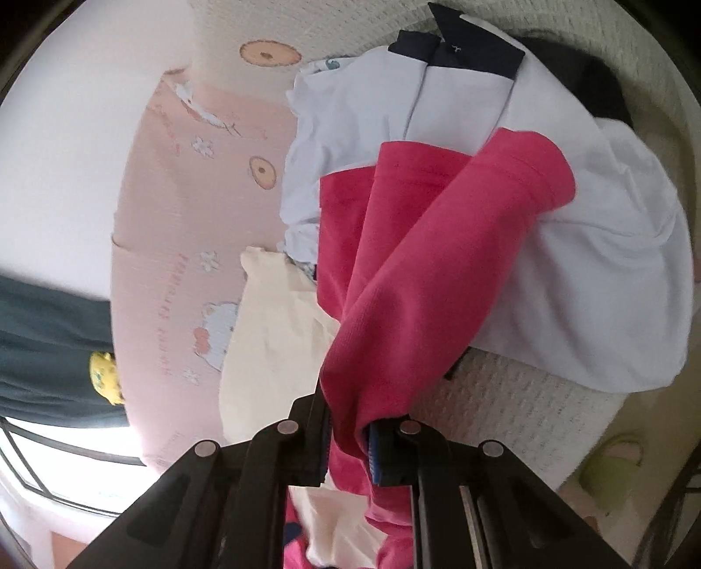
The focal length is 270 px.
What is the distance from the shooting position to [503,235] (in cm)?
8.1

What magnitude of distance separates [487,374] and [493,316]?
30 mm

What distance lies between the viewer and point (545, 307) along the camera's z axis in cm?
9.4

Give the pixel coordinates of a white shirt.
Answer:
(583, 280)

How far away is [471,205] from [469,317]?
1.55 inches

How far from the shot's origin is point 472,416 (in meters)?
0.125

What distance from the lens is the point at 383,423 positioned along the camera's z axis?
0.085 meters

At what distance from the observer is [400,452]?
0.073 m

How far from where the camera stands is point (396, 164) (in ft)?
0.434

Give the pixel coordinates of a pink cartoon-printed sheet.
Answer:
(175, 244)

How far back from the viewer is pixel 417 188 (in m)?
0.128

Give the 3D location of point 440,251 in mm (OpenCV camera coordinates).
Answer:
(30, -15, 85)

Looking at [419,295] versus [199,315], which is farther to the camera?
[199,315]

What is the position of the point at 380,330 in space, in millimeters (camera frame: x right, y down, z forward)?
(10, 11, 91)

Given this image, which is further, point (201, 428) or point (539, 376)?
point (201, 428)

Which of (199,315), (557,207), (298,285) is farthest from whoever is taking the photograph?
(199,315)

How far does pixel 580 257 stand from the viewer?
7.8cm

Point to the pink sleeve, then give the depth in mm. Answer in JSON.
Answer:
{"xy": [420, 280], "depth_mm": 85}

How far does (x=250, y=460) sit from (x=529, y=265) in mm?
129
